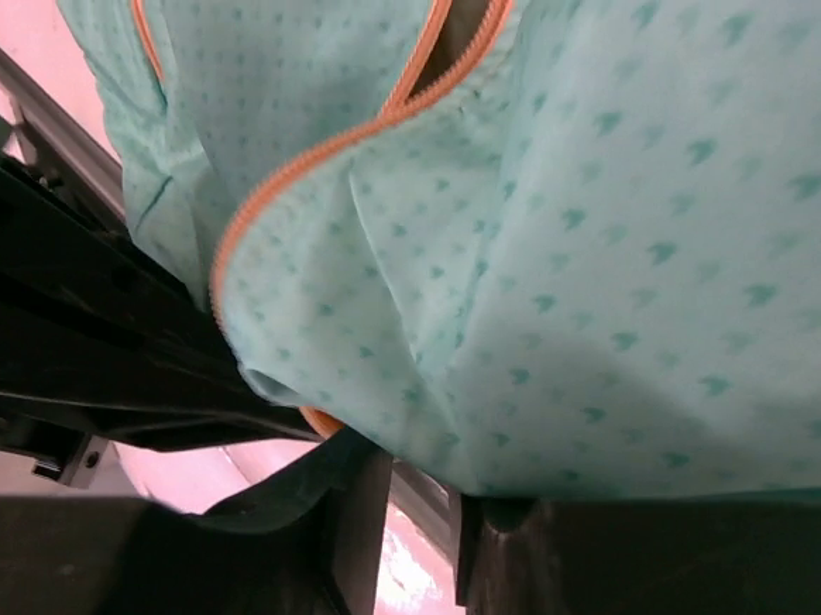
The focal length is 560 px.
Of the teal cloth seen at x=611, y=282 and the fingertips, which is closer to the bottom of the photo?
the fingertips
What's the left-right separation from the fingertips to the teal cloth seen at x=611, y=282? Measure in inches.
1.1 inches right
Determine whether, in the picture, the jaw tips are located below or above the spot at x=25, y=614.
above
